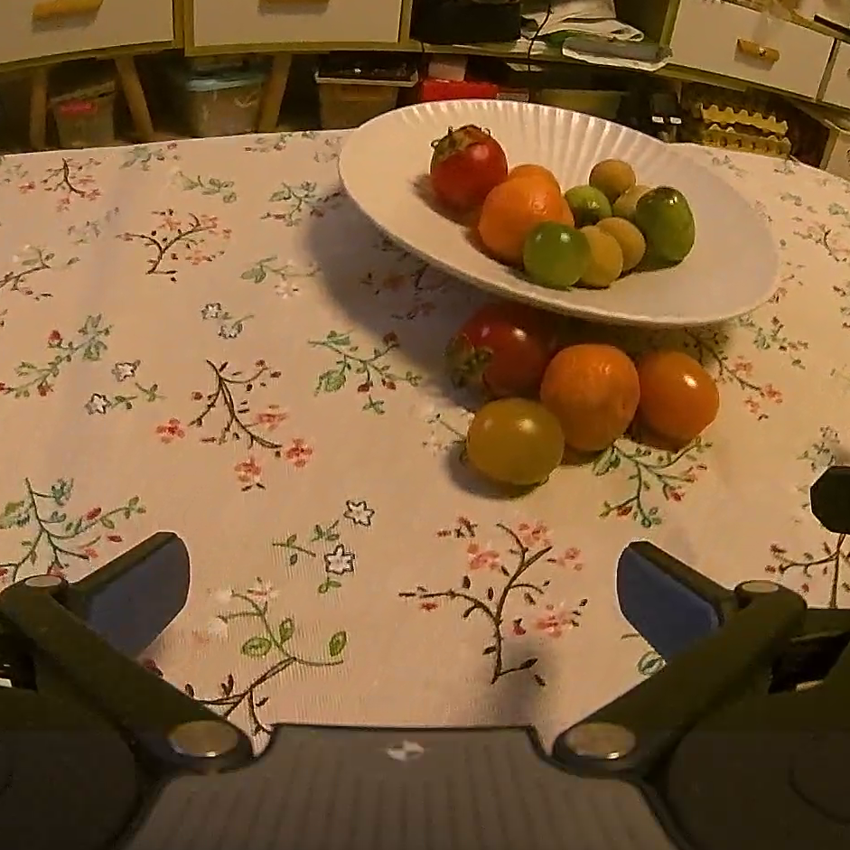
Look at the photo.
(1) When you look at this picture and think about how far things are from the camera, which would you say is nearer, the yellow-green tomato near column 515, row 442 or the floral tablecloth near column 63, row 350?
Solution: The yellow-green tomato
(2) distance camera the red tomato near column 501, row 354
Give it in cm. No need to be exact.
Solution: 23 centimeters
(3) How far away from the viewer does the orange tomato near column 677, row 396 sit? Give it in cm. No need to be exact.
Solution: 22 centimeters
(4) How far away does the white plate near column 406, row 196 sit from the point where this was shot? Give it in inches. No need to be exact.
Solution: 12 inches
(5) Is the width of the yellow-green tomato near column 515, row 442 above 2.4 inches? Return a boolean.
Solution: False
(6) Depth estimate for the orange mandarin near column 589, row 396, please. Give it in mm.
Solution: 213 millimeters
